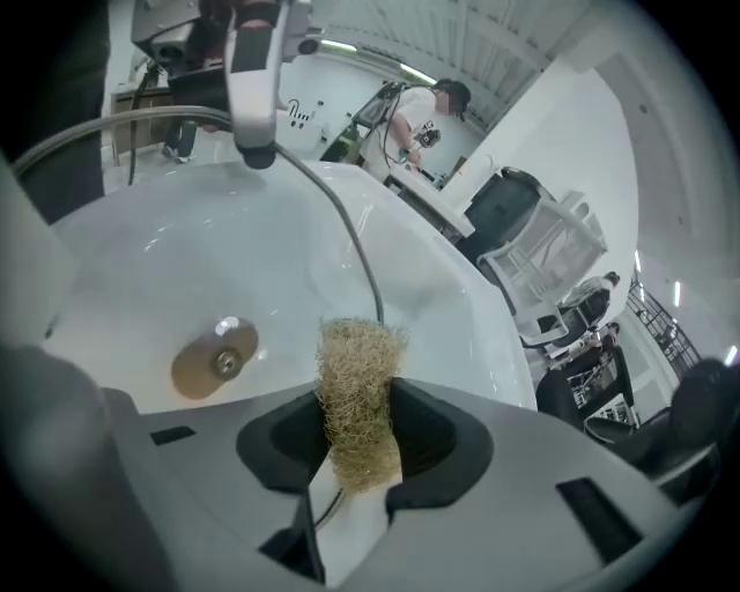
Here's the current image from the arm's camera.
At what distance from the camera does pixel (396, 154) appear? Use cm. 88.9
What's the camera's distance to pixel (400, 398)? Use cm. 8.8
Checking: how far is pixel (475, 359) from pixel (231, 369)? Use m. 0.207
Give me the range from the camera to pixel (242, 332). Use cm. 11.0
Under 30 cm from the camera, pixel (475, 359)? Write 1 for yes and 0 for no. 1
